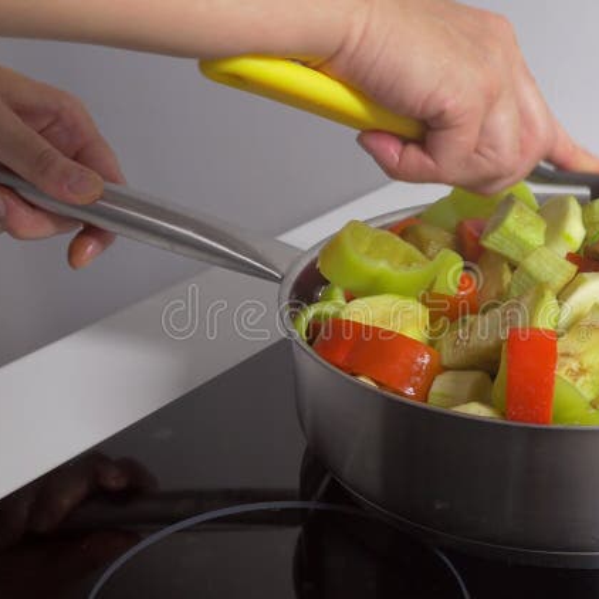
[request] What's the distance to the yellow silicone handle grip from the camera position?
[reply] 81.7 centimeters.
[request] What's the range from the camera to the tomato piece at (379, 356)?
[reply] 83.7 centimeters.
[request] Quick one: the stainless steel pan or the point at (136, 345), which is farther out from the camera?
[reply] The point at (136, 345).
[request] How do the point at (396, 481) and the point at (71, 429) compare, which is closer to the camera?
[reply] The point at (396, 481).
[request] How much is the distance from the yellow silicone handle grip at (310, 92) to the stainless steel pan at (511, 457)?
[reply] 19.4 centimeters.
